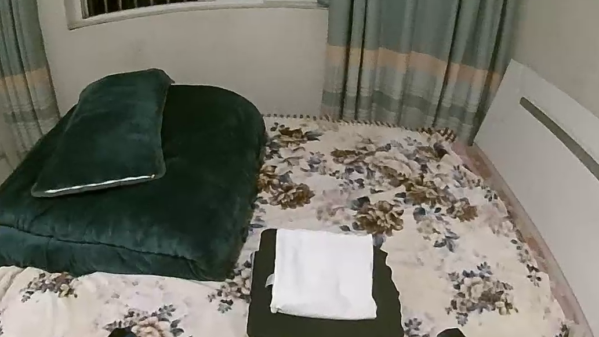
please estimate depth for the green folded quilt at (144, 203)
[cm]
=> 84.7
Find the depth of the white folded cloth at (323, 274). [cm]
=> 70.2
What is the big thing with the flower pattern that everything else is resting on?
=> It is a bed with a floral cover.
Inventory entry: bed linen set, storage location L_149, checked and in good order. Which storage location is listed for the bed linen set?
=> L_149
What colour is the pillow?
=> The pillow is dark green.
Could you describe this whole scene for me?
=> It shows a bedroom with bedding and folded items laid out on a bed. Curtains hang by a window along the far wall, and a pale headboard stands on the right.
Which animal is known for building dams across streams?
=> The beaver
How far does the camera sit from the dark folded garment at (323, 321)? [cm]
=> 68.1
